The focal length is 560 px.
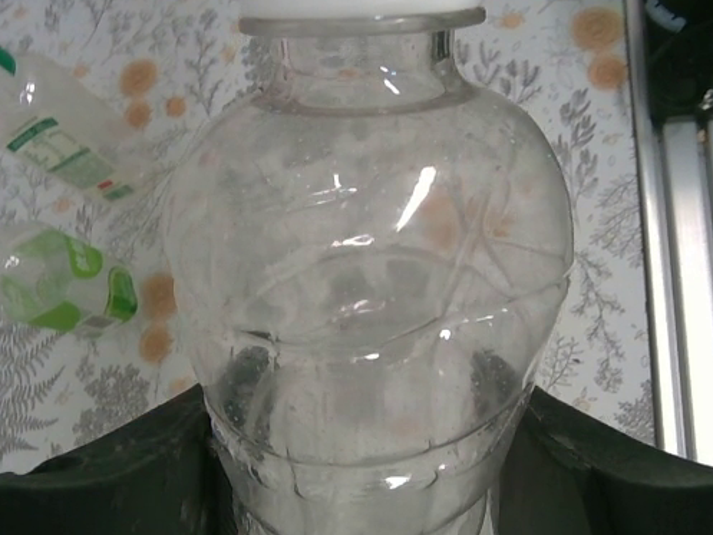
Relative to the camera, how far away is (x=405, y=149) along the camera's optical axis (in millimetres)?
71

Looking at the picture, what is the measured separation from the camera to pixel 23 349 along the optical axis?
48.3 centimetres

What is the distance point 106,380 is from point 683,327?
1.430 feet

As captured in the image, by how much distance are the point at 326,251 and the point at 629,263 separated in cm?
37.4

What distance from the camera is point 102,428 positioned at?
44.6cm

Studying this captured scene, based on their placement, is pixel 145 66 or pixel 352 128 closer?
pixel 352 128

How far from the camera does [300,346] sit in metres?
0.07

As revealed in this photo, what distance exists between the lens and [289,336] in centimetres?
7.1

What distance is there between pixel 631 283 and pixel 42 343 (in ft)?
1.55

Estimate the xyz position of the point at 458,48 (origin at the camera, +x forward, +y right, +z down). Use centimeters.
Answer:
(46.8, 8.4, -18.1)

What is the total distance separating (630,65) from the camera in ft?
1.41

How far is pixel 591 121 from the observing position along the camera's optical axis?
42.4 cm

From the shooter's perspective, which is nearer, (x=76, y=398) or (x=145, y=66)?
(x=76, y=398)

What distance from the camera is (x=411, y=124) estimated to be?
0.07 metres

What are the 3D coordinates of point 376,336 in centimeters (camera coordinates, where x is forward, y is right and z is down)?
(7.1, 0.3, 0.9)

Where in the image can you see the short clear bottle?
[366,274]

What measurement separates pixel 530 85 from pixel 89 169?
0.35m

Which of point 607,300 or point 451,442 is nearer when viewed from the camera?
point 451,442
